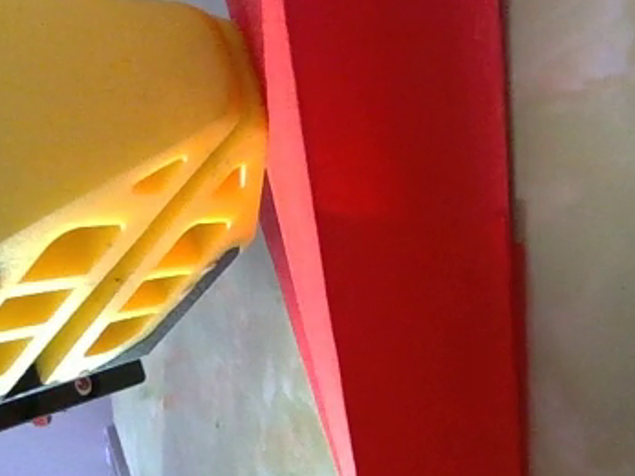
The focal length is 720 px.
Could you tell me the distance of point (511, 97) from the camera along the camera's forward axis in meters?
0.080

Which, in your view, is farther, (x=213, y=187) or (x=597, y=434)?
(x=213, y=187)

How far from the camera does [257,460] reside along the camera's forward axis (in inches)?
7.52

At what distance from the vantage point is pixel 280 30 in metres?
0.078

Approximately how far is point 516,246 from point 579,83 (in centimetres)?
1.9

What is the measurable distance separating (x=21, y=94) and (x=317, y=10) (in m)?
0.034

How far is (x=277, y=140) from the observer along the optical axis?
0.300 feet

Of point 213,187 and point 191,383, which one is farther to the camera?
point 191,383

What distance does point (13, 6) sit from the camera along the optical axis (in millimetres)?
83

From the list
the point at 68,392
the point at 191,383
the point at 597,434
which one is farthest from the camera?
the point at 191,383

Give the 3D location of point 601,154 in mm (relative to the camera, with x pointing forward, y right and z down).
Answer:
(68, 27, -8)

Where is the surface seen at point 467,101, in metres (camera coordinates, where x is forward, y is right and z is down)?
(0.077, 0.016, -0.015)

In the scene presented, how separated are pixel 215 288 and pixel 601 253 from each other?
0.167 m

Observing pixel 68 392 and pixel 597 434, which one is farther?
pixel 68 392

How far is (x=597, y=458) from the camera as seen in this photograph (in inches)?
2.75

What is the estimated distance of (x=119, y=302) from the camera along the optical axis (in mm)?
110

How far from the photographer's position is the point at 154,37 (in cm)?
8.7

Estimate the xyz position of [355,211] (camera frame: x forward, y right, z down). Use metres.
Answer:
(0.079, 0.004, -0.003)

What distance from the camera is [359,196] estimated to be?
3.10 inches

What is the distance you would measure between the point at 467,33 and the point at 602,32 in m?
0.015

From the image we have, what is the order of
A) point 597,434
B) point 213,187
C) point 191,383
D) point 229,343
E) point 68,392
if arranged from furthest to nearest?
point 191,383 > point 229,343 > point 68,392 > point 213,187 > point 597,434

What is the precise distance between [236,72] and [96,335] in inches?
1.99
